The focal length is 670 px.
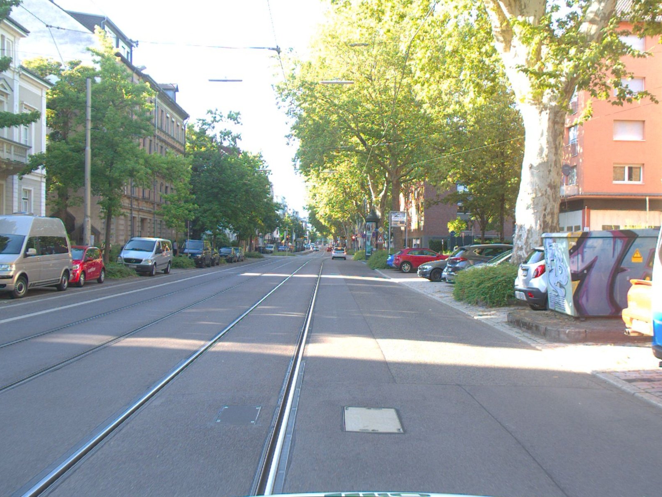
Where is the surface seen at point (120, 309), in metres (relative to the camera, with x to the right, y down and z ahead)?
(-4.99, 1.38, 15.94)

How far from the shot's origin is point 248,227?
76.0 meters

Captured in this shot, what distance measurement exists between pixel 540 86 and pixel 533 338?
8003 millimetres

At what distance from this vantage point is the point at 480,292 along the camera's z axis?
1772 cm

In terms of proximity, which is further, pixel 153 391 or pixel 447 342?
pixel 447 342

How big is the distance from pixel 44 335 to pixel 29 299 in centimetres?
900

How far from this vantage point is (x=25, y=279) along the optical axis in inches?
797

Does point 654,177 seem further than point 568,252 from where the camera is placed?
Yes

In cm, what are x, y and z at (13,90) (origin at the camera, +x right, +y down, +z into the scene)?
(-1572, -745, 3331)

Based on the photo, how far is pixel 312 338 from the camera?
11262 millimetres

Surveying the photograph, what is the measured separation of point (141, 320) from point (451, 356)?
6.86 m

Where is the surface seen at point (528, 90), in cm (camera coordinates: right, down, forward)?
(559, -425, 1878)

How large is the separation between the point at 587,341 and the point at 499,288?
6349 mm

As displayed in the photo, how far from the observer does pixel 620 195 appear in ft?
148

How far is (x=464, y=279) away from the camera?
769 inches

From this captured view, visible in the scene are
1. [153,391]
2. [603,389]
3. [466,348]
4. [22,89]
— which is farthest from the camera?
[22,89]

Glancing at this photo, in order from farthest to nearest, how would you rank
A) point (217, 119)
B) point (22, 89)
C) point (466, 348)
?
point (217, 119)
point (22, 89)
point (466, 348)

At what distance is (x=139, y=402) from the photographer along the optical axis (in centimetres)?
662

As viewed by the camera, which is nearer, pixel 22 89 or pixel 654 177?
pixel 22 89

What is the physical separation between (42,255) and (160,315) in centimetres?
869

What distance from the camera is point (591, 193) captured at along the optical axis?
45.1 metres

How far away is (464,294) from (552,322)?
6.91 m

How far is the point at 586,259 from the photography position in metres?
12.2
